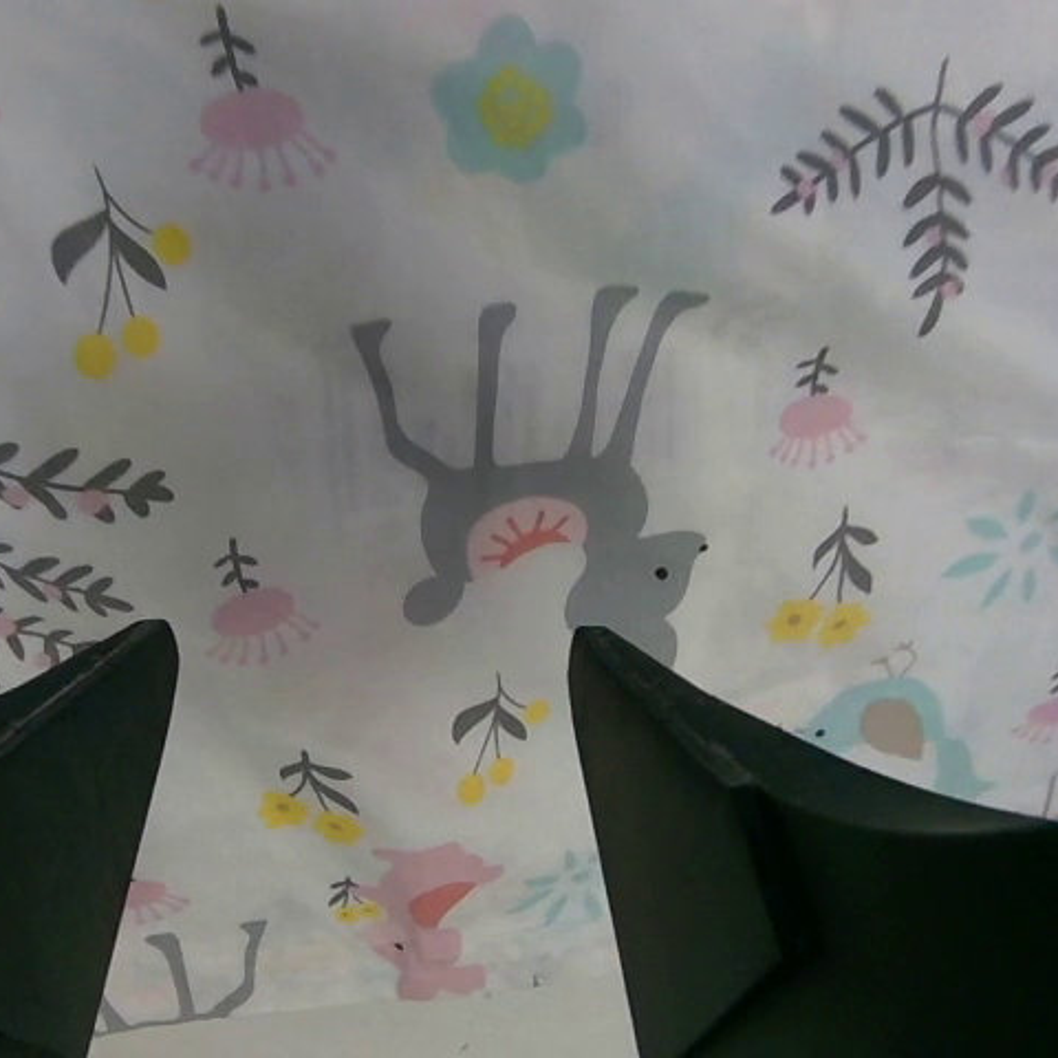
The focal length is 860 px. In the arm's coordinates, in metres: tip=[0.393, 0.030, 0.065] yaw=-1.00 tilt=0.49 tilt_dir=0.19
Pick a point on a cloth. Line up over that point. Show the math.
Cloth: at (384, 342)
Going straight down, the gripper lands at: (339, 534)
Error right in the image: about 0.010 m
Error up in the image: about 0.042 m
Image right, in the arm's axes = (cos(yaw), sin(yaw)) = (cos(-1.00), sin(-1.00)) = (0.540, -0.841)
Image up, in the arm's axes = (-sin(yaw), cos(yaw)) = (0.841, 0.540)
Move = error right * image right + error up * image up = 0.010 * (0.540, -0.841) + 0.042 * (0.841, 0.540) = (0.041, 0.014) m
Goal = tip + move = (0.393, 0.030) + (0.041, 0.014) = (0.434, 0.044) m
Length of the move = sqrt(0.041^2 + 0.014^2) = 0.043 m
Already lined up (within 0.02 m)? 0.043 >= 0.02, so no
